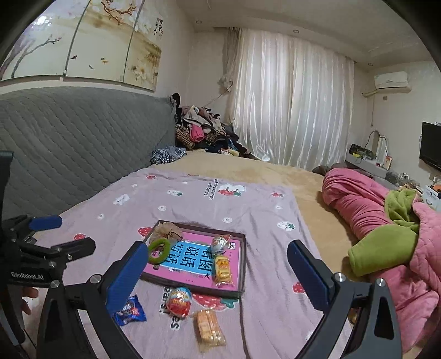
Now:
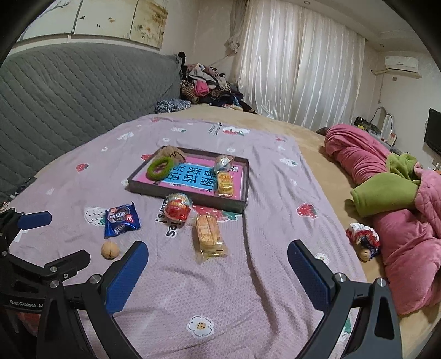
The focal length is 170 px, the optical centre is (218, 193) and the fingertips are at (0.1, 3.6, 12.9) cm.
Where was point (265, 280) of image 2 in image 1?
out of view
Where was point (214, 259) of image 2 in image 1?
[214, 348]
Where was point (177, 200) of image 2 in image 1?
[178, 298]
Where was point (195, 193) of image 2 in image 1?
[195, 284]
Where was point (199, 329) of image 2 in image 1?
out of view
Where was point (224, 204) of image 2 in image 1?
[222, 293]
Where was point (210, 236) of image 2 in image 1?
[210, 332]
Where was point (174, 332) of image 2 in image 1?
out of view
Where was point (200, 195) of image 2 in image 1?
[200, 287]
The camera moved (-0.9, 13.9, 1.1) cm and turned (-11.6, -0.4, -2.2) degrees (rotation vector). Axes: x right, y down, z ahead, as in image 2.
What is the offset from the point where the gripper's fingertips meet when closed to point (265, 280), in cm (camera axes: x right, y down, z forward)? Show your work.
Same point in image 1: out of view, so can't triangulate
Depth by eye ~ 24.1 cm
Right of the camera ~ 7.5 cm
Down from the camera ~ 14.1 cm
From the fingertips = (right, down, depth) - fingertips = (7.5, 14.1, 24.1) - (0.1, 3.6, 12.9) = (7.4, 10.5, 11.2) cm
Would closing now pinch that exact spot? no
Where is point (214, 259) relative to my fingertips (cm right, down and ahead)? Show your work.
Same point in image 1: (214, 348)
Lens distortion: too large to triangulate
Depth by eye ~ 26.8 cm
Right of the camera ~ -0.8 cm
Down from the camera ~ 11.0 cm
From the fingertips = (right, down, depth) - fingertips = (-0.8, 11.0, 26.8) - (0.1, 3.6, 12.9) = (-0.9, 7.4, 13.9) cm
Would closing now pinch that exact spot? no
